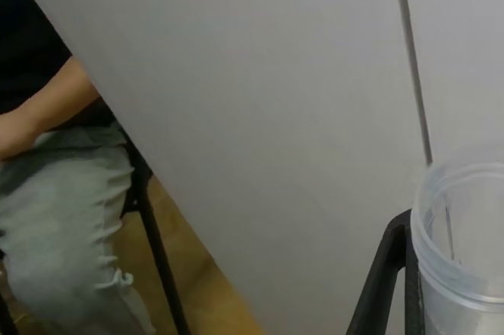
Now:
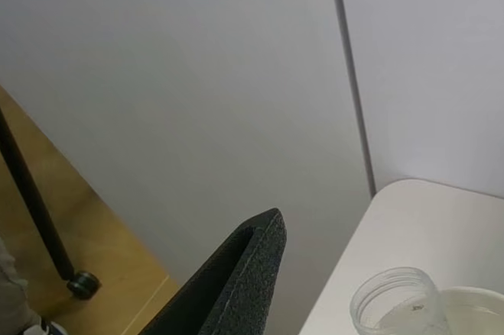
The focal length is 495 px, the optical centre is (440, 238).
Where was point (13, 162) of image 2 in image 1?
[155, 246]
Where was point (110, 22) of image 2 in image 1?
[273, 188]
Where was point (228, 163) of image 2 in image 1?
[341, 276]
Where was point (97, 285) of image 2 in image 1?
out of view
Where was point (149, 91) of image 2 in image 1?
[290, 227]
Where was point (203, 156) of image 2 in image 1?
[323, 270]
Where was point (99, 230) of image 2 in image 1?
[211, 300]
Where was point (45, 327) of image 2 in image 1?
out of view
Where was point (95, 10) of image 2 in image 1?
[264, 180]
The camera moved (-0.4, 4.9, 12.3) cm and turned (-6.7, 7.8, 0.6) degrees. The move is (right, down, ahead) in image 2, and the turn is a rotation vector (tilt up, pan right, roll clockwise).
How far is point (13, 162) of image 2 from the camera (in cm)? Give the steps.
In image 1: (155, 246)
Lens distortion: too large to triangulate
Depth ≈ 103.9 cm
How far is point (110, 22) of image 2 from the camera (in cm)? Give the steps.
In image 1: (273, 188)
Lens distortion: small
With the camera's turn undone = (273, 188) rotated by (6.7, -7.8, -0.6) degrees = (189, 126)
Disparity in y = 126 - 22 = 104 px
Pixels from centre = 126 - 238 = -112 px
Depth = (focal length · move down - pixels from centre · move ahead) / disparity = (495 · 4.9 - (-112) · 12.3) / 104 = (2425.5 - (-1377.6)) / 104 = 3803.1 / 104 = 36.6 cm
